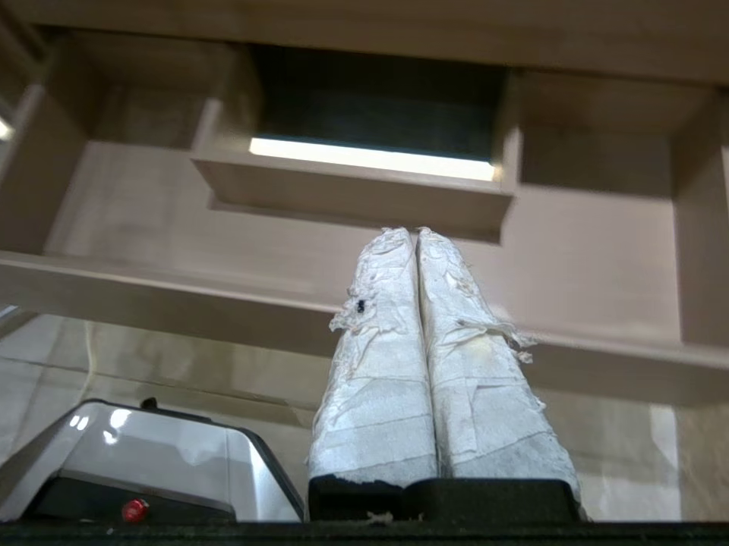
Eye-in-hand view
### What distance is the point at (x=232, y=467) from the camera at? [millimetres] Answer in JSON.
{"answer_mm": 582}

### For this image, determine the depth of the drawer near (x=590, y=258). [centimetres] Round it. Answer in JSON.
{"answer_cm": 64}

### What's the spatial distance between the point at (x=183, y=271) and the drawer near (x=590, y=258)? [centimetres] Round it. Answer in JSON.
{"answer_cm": 54}

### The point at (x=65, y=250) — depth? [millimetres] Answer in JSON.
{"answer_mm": 691}

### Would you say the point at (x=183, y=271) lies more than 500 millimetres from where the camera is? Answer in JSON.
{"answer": true}

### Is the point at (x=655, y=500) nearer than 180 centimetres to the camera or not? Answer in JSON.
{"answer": true}

